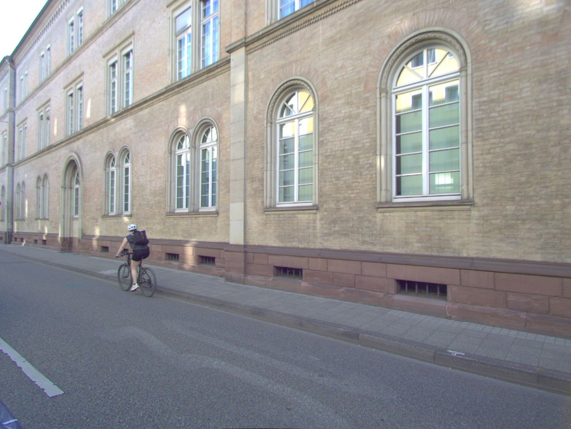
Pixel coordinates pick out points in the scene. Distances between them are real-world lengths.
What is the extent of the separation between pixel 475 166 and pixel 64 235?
785 inches

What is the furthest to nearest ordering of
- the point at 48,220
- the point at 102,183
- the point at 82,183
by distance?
the point at 48,220, the point at 82,183, the point at 102,183

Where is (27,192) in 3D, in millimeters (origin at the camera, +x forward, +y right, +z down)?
(23514, -17797, -1488)

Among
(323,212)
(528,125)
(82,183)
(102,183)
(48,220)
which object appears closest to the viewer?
(528,125)

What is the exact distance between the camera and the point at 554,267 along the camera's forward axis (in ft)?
16.1

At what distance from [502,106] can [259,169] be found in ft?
16.3

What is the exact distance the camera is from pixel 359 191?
22.5 ft

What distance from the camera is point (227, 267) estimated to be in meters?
8.99

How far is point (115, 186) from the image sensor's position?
14.4 m

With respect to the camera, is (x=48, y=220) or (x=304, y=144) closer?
(x=304, y=144)

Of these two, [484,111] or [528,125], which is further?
[484,111]

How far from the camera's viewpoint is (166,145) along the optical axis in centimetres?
1191

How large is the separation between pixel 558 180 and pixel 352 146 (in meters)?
3.16

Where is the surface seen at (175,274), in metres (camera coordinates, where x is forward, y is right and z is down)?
(10.35, -3.26, 1.72)

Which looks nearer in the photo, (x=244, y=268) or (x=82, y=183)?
(x=244, y=268)

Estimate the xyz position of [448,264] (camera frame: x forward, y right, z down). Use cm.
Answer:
(570, 253, 75)

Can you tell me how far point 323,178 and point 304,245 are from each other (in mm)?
1438

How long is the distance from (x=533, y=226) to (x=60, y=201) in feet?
68.3

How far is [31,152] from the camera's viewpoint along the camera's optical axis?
23.2 meters

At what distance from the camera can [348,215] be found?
22.8 feet

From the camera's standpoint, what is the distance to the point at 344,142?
7.08 m

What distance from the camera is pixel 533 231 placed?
202 inches

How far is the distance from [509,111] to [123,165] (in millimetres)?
13550
